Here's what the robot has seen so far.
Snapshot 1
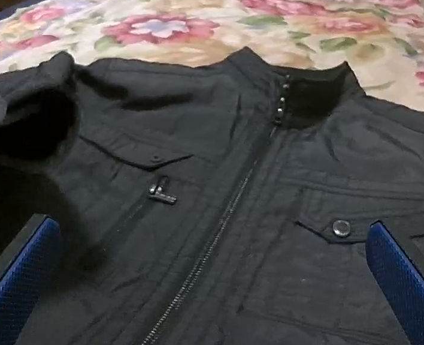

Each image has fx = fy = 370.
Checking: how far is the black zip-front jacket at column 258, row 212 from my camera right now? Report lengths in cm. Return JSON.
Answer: {"estimate_cm": 29.2}
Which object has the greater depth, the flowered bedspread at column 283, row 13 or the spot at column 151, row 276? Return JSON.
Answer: {"estimate": "flowered bedspread at column 283, row 13"}
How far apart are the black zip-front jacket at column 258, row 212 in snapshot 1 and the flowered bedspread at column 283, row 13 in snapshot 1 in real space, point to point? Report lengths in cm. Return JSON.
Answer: {"estimate_cm": 60.4}
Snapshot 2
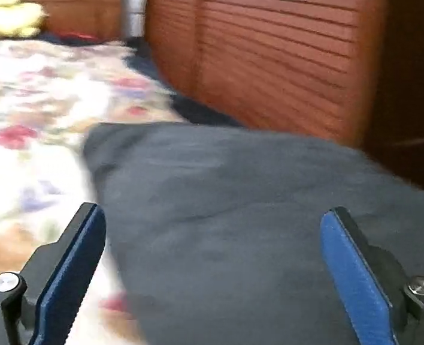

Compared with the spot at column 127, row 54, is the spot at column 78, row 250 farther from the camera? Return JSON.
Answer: {"estimate": false}
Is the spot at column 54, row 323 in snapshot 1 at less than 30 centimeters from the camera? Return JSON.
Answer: {"estimate": true}
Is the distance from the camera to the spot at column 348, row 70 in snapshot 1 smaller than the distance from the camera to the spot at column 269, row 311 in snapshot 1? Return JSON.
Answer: {"estimate": false}
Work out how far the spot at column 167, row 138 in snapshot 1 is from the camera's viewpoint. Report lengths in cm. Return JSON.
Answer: {"estimate_cm": 35.8}
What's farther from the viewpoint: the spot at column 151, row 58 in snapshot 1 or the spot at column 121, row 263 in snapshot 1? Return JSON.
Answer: {"estimate": "spot at column 151, row 58 in snapshot 1"}
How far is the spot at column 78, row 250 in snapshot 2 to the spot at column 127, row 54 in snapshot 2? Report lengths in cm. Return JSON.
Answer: {"estimate_cm": 156.1}
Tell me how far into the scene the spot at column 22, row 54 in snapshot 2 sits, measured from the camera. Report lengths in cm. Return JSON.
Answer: {"estimate_cm": 141.3}
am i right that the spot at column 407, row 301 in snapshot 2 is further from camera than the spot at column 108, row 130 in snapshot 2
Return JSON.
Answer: {"estimate": false}
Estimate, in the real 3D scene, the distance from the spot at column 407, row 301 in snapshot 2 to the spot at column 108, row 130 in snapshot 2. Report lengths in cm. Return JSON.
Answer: {"estimate_cm": 35.0}
